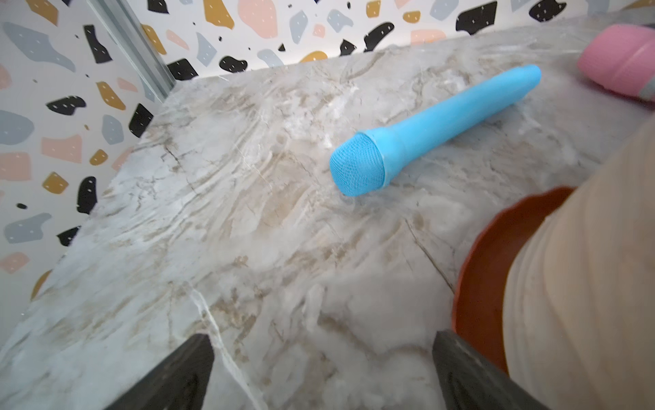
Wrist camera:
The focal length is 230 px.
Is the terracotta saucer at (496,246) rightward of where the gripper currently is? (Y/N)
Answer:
Y
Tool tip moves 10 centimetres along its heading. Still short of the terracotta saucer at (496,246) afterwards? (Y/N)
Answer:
N
